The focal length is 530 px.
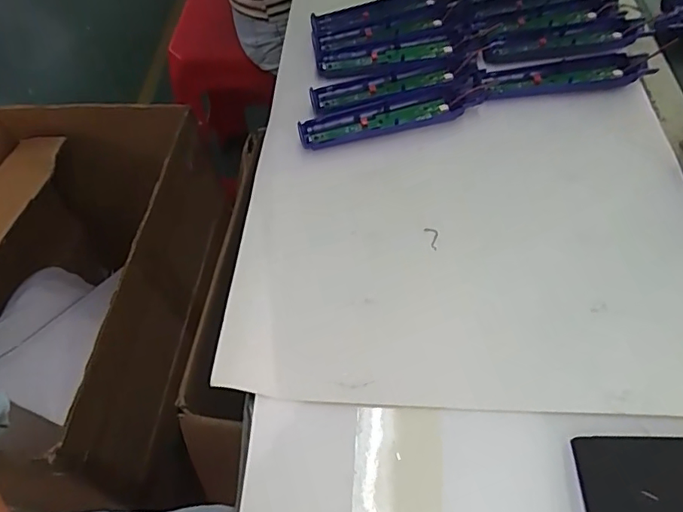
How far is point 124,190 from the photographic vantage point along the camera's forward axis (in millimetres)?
1048

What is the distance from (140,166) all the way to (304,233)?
0.688 meters

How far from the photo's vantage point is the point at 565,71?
0.547 metres

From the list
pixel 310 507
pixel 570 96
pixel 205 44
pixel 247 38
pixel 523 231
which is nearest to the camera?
pixel 310 507

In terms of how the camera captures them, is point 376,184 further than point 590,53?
No

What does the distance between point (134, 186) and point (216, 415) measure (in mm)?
553

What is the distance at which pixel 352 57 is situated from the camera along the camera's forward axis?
57.2 cm

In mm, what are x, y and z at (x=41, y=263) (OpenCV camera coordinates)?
(-601, 14, 1073)

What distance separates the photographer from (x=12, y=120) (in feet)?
3.083

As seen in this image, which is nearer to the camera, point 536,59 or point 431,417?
point 431,417

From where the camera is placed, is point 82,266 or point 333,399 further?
point 82,266

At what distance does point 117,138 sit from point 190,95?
0.263m

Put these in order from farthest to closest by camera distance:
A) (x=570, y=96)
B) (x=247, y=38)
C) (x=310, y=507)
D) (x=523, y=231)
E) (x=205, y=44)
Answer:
(x=205, y=44), (x=247, y=38), (x=570, y=96), (x=523, y=231), (x=310, y=507)

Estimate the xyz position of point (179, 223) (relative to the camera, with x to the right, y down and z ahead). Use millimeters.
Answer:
(-246, -50, 813)

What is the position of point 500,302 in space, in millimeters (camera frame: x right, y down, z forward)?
(119, 35, 401)

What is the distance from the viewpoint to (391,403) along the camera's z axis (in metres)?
0.353

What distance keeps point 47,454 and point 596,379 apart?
542mm

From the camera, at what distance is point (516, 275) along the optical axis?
415mm

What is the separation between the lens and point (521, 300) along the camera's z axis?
40.3cm

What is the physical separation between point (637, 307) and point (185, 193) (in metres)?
0.652

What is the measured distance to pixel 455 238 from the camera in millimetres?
435

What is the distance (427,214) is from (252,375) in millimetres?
196

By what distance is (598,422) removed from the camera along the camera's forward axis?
1.118 ft
